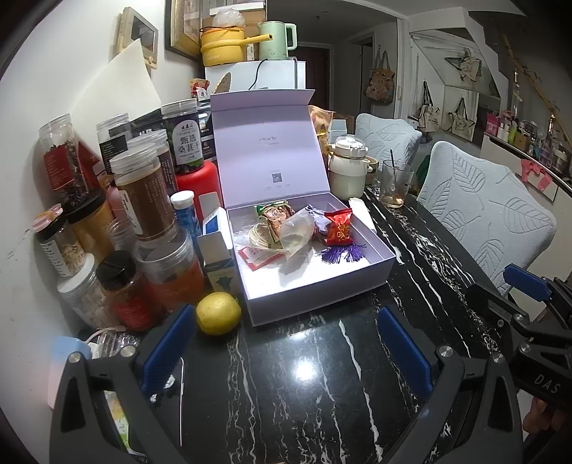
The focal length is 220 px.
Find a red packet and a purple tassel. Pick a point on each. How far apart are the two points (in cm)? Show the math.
Red packet: at (338, 228), depth ≈ 38.3 cm
Purple tassel: at (341, 253), depth ≈ 38.3 cm
Difference across the image ≈ 4.4 cm
Depth difference = 38.3 - 38.3 = 0.0 cm
Total distance = √(difference across the image² + depth difference²) = √(4.4² + 0.0²) = 4.4 cm
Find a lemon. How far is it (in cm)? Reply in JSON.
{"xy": [217, 313], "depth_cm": 24.1}
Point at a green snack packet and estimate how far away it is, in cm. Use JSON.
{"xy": [273, 210], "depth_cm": 37.8}
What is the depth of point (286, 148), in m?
0.43
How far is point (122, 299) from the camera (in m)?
0.22
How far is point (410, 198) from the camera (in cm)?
57.6
